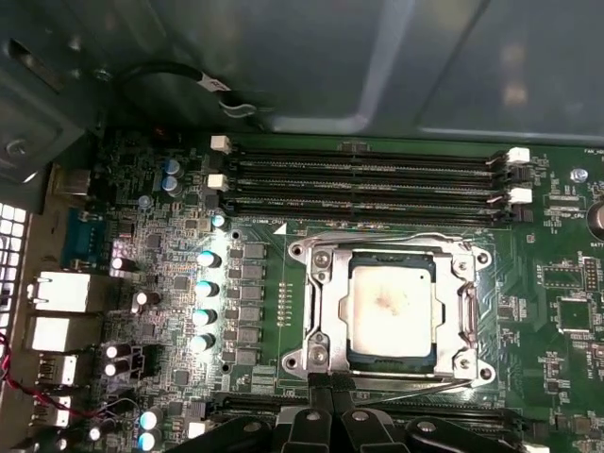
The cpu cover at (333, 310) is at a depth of 180 millimeters.
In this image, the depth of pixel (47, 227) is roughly 171 millimeters.
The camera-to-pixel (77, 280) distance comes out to 162 millimeters.
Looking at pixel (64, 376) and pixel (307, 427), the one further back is pixel (64, 376).
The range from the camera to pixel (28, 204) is 160 millimeters.
